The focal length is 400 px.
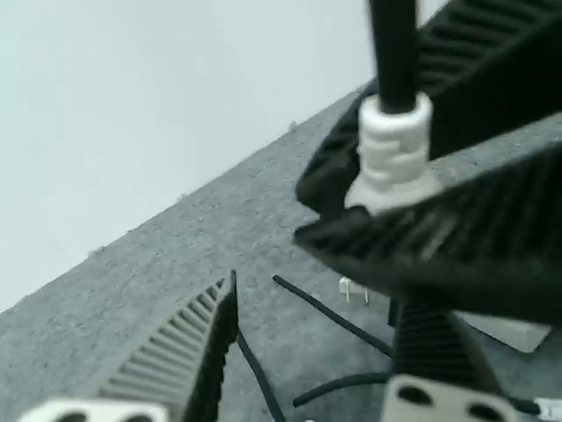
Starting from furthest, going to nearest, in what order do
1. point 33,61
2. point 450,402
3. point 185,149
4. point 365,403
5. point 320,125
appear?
point 320,125 → point 185,149 → point 33,61 → point 365,403 → point 450,402

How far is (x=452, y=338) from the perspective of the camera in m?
0.091

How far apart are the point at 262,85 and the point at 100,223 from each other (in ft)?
0.893

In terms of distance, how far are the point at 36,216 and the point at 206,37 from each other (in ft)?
0.901

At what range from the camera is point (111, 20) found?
0.404 meters

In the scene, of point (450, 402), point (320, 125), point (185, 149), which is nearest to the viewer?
point (450, 402)

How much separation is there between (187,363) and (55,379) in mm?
292

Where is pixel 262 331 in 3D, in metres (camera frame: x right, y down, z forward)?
(-0.013, 0.087, 0.288)

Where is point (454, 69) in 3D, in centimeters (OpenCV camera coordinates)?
(3.2, -2.6, 7.3)

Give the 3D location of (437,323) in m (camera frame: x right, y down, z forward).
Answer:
(0.038, 0.027, 0.096)

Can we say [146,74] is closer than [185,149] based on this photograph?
Yes

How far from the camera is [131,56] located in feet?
1.395

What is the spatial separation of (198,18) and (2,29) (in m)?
0.198

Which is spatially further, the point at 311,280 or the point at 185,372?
the point at 311,280

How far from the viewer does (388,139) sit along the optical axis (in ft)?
0.201

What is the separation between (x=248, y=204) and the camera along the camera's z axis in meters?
0.446

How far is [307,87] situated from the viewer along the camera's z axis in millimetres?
587

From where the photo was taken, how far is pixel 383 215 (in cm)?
6.9

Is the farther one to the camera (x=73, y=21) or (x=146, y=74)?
(x=146, y=74)

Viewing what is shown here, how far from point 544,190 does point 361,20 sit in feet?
2.114

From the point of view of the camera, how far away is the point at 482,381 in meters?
0.079

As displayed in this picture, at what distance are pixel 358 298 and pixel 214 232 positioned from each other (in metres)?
0.187

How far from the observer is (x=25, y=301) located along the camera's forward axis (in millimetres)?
416
